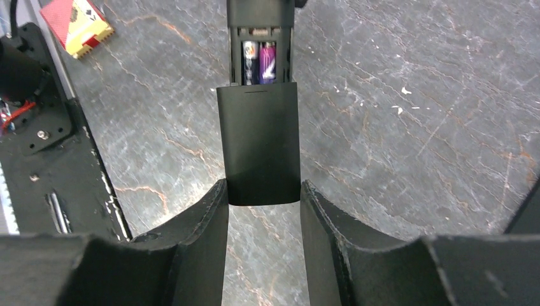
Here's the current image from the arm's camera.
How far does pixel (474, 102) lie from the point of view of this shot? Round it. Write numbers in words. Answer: thirty centimetres
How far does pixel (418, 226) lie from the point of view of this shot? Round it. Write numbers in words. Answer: twenty-seven centimetres
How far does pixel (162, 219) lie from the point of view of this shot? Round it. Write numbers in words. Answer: thirty-one centimetres
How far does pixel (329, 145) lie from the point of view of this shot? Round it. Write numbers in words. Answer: thirty-one centimetres
